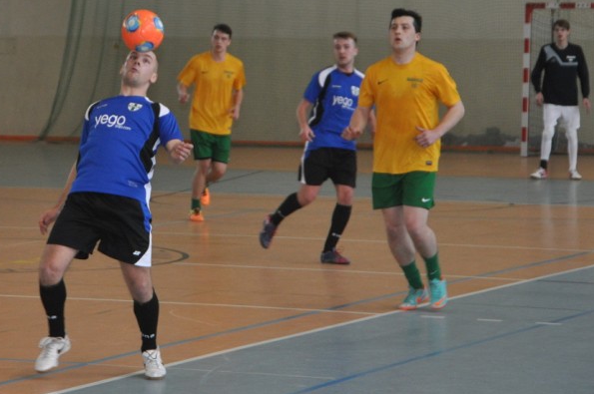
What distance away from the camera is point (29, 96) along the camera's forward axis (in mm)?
48509

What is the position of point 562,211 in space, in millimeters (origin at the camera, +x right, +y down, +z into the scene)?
(3015, 170, 25853)

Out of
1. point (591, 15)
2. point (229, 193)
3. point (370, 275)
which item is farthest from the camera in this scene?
point (591, 15)

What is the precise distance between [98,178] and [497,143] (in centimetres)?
3316

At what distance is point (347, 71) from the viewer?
19.6 metres

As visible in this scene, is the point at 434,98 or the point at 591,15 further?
the point at 591,15

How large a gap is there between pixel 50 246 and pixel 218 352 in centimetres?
153

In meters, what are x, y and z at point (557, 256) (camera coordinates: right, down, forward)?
(2.23, 0.51, 19.53)

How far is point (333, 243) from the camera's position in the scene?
19104mm

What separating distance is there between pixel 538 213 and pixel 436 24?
63.4 feet

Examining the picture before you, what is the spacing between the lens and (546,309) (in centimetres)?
1499

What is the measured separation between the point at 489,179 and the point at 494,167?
13.1 ft

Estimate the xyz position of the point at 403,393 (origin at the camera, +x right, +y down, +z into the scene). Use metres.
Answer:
(0.51, 0.93, 10.78)

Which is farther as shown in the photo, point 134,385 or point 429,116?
point 429,116

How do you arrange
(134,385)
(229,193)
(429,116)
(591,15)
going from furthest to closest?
(591,15), (229,193), (429,116), (134,385)

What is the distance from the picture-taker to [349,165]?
1957cm

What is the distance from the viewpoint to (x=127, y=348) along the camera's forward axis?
12692mm

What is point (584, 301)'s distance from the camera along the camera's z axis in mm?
15542

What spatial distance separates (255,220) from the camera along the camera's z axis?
2461 cm

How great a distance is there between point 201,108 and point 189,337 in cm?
1270

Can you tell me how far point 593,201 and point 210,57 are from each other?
5233mm

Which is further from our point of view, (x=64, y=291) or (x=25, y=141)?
(x=25, y=141)

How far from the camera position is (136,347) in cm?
1273
